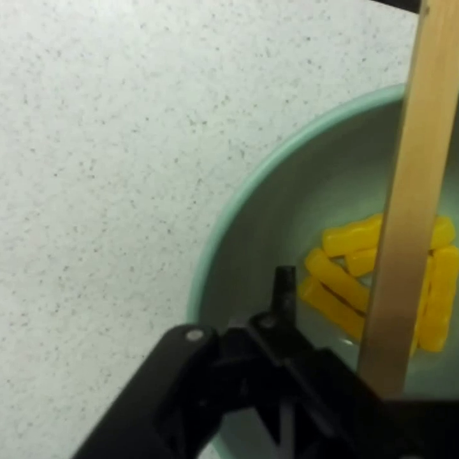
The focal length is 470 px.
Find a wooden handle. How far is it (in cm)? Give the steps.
Location: (407, 246)
Edge pixels: (390, 191), (438, 200)
Apparent size = sqrt((438 - 390)**2 + (200 - 191)**2) = 49 px
Physical size ~ 1.4 cm
Distance = focal length * physical size / apparent size = 470 * 1.4 / 49 = 13.4 cm
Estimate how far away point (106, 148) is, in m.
0.21
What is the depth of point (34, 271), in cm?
22.4
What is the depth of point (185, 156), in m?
0.22
